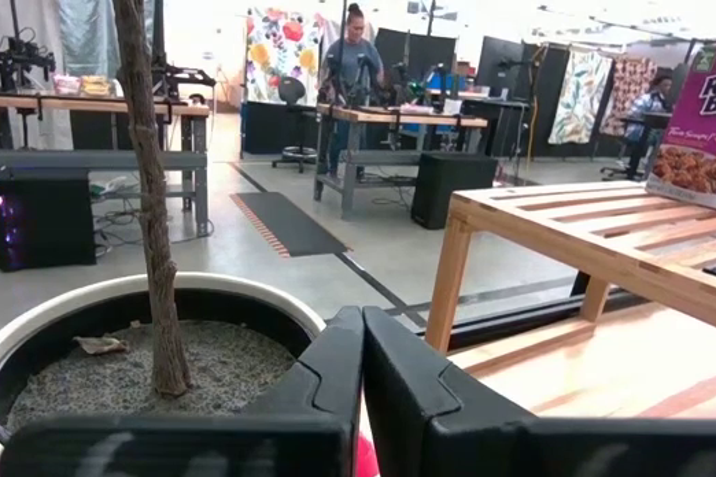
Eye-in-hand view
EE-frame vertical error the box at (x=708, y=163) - 4mm up.
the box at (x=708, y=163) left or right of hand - Right.
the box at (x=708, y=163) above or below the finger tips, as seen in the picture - Above.
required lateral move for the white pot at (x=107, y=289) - Left.
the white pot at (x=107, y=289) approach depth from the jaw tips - 175mm.
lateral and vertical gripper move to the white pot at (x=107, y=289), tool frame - 158mm left, 72mm down.
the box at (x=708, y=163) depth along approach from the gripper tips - 240mm.
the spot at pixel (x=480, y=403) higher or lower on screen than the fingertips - Lower.
